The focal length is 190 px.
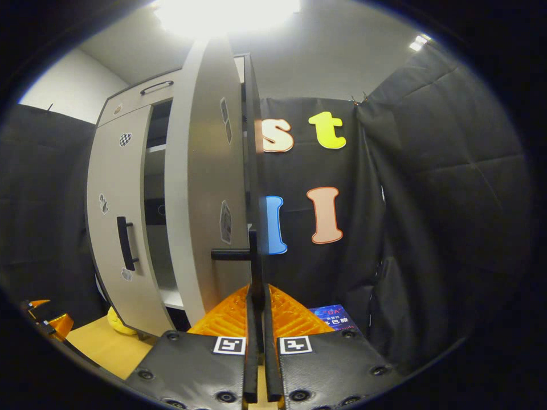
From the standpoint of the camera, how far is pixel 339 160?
3.111 feet

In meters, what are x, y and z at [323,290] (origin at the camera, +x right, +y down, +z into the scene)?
(0.301, 0.557, 0.938)

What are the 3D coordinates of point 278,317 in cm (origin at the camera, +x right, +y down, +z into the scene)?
(0.5, 7.4, 8.8)

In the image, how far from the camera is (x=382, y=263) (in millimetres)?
839

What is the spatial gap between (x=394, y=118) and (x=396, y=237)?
649 mm

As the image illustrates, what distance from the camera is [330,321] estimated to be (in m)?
0.564

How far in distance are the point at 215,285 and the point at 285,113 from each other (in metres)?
1.107

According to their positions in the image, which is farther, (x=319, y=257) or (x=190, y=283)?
(x=319, y=257)

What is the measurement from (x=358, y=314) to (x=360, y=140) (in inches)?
46.23

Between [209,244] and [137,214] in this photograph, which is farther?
[137,214]

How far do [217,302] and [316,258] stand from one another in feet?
2.967

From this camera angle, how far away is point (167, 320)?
1.141 feet

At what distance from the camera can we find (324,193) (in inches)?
37.13

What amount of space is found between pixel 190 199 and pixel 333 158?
3.227 feet

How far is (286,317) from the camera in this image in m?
0.087

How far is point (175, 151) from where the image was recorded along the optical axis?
0.086 meters

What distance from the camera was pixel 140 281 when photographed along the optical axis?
1.117 ft

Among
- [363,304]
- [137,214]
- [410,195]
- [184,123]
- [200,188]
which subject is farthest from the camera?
[363,304]

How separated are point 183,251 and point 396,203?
0.926m

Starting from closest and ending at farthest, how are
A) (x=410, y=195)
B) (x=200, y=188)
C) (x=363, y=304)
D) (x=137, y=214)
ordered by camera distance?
1. (x=200, y=188)
2. (x=137, y=214)
3. (x=410, y=195)
4. (x=363, y=304)

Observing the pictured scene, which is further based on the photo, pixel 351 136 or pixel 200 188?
pixel 351 136

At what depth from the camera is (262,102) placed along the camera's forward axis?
0.982m

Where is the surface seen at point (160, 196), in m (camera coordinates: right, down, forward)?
(-0.477, -0.046, 0.676)
